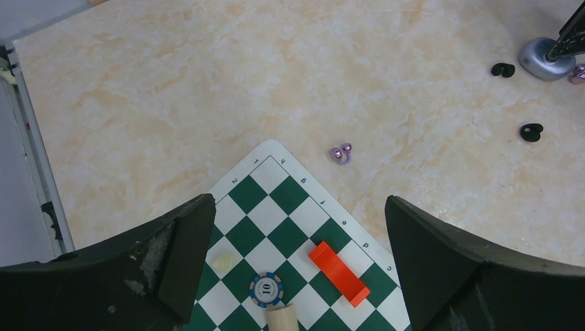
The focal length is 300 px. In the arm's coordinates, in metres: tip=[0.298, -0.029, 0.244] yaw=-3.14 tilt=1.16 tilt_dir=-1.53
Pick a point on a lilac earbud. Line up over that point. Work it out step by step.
Lilac earbud: at (336, 154)
Where the gripper would land: (311, 234)
Gap right in the picture ~ 0.033 m
Gap up in the picture ~ 0.098 m
Picture right, in the arm's axes = (cos(yaw), sin(yaw)) = (cos(-3.14), sin(-3.14)) = (-1.000, -0.002)
Picture up, in the arm's axes = (-sin(yaw), cos(yaw)) = (0.002, -1.000)
Move = gap right * picture right + gap up * picture up = 0.033 * (-1.000, -0.002) + 0.098 * (0.002, -1.000) = (-0.033, -0.098) m
Target = tip + move = (0.298, -0.029) + (-0.033, -0.098) = (0.265, -0.127) m
Length of the move = sqrt((-0.033)**2 + (-0.098)**2) = 0.103 m
Already lined up (within 0.02 m)? 0.103 >= 0.02, so no
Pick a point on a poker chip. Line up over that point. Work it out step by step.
Poker chip: at (267, 289)
Where the gripper would land: (311, 234)
Gap right in the picture ~ -0.052 m
Gap up in the picture ~ -0.065 m
Picture right, in the arm's axes = (cos(yaw), sin(yaw)) = (cos(-3.14), sin(-3.14)) = (-1.000, -0.002)
Picture up, in the arm's axes = (-sin(yaw), cos(yaw)) = (0.002, -1.000)
Move = gap right * picture right + gap up * picture up = -0.052 * (-1.000, -0.002) + (-0.065) * (0.002, -1.000) = (0.052, 0.065) m
Target = tip + move = (0.298, -0.029) + (0.052, 0.065) = (0.350, 0.036) m
Length of the move = sqrt(0.052**2 + 0.065**2) = 0.083 m
Already lined up (within 0.02 m)? 0.083 >= 0.02, so no
